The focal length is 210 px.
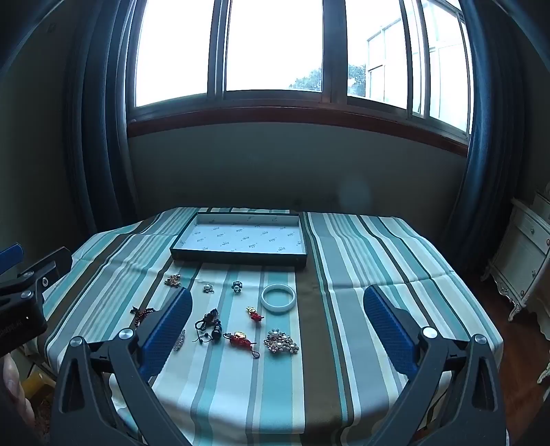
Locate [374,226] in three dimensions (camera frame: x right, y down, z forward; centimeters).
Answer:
(35.8, -1.5, 71.8)

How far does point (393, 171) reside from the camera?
3.132 ft

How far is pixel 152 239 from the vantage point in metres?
0.564

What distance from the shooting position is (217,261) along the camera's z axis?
486 mm

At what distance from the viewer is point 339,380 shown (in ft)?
0.804

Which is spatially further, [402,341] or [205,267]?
[205,267]

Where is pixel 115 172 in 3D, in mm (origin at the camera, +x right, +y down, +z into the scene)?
(-809, -291, 791)

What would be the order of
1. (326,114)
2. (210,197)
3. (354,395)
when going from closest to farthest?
1. (354,395)
2. (326,114)
3. (210,197)

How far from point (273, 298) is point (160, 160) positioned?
93.6cm

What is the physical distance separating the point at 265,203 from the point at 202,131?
0.478 meters

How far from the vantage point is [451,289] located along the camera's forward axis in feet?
1.283

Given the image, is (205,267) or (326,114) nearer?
(205,267)

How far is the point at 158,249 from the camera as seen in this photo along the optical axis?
0.525 meters

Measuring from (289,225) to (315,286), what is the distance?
0.895 ft

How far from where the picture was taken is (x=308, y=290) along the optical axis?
41.9 cm

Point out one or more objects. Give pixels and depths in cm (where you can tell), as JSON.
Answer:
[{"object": "white cabinet", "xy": [526, 254]}, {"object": "shallow dark tray", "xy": [237, 259], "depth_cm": 48.3}, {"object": "pearl brooch", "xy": [281, 344], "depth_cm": 29.8}, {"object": "bead", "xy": [207, 328], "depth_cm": 32.9}, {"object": "red knot charm", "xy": [240, 340], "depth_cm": 30.3}, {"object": "white bangle", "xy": [277, 297]}]

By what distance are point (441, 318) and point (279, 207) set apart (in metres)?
0.873

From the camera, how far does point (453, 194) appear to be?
100.0 cm
